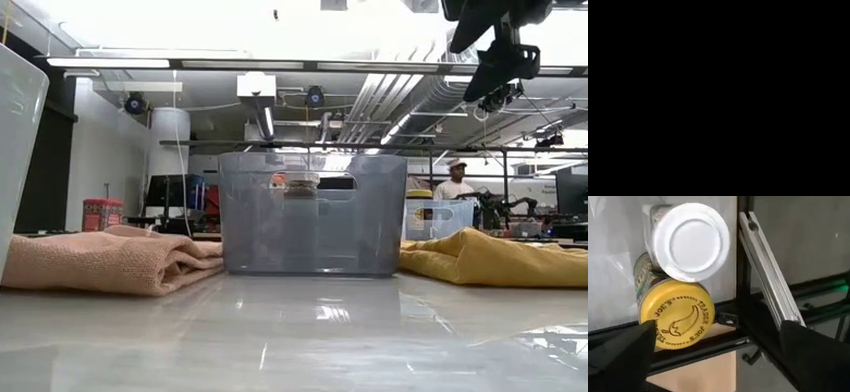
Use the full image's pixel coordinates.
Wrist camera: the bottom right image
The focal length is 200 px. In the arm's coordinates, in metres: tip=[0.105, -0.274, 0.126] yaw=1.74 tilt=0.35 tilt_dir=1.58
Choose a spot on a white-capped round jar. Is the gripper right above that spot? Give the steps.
White-capped round jar: at (691, 241)
Spot straight below the gripper: (700, 305)
Gap right in the image ≈ -0.004 m
Gap up in the image ≈ 0.043 m
Image right, in the arm's axes = (cos(yaw), sin(yaw)) = (cos(1.74), sin(1.74)) = (-0.168, 0.986)
Image up, in the arm's axes = (-sin(yaw), cos(yaw)) = (-0.986, -0.168)
Move = gap right * image right + gap up * image up = -0.004 * (-0.168, 0.986) + 0.043 * (-0.986, -0.168) = (-0.042, -0.011) m
Target = tip + move = (0.105, -0.274) + (-0.042, -0.011) = (0.063, -0.285) m
Length of the move = sqrt((-0.042)^2 + (-0.011)^2) = 0.043 m
Lined up (within 0.02 m)? 0.043 >= 0.02, so no
